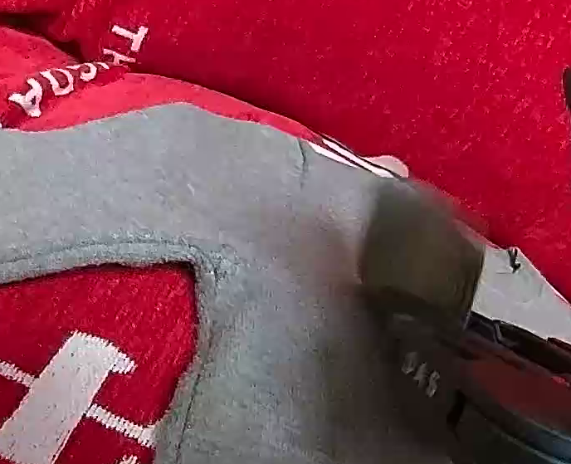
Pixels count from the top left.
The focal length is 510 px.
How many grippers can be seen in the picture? There is one gripper in view.
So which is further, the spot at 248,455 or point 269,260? point 269,260
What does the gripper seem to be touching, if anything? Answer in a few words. Apparently the grey cloth
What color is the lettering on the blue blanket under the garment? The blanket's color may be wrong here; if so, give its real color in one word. Red
